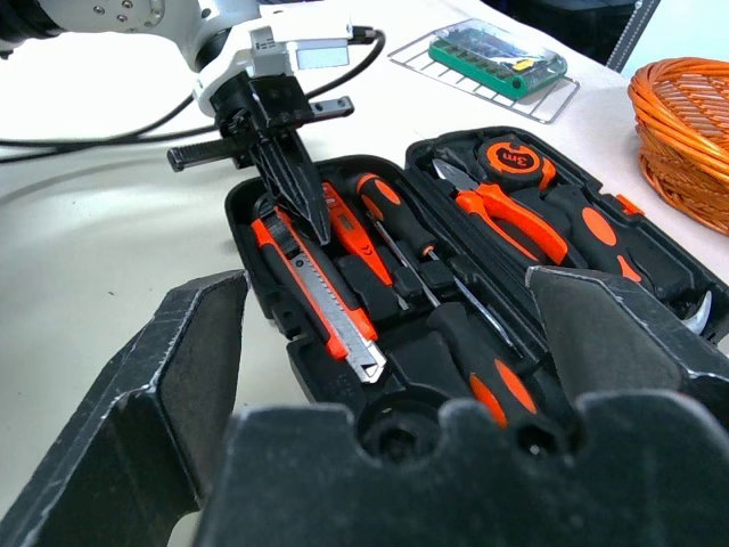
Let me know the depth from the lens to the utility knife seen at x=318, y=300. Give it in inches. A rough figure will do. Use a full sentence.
In camera coordinates, the utility knife seen at x=318, y=300 has a depth of 10 in.

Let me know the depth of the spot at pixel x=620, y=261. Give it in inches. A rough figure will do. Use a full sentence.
In camera coordinates, the spot at pixel x=620, y=261 has a depth of 12 in.

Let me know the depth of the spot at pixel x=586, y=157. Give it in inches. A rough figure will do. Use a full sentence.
In camera coordinates, the spot at pixel x=586, y=157 has a depth of 17 in.

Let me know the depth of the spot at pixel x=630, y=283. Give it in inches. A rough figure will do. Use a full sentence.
In camera coordinates, the spot at pixel x=630, y=283 has a depth of 3 in.

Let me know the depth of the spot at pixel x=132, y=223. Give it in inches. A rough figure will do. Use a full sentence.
In camera coordinates, the spot at pixel x=132, y=223 has a depth of 12 in.

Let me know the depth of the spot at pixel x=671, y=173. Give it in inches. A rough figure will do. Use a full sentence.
In camera coordinates, the spot at pixel x=671, y=173 has a depth of 14 in.

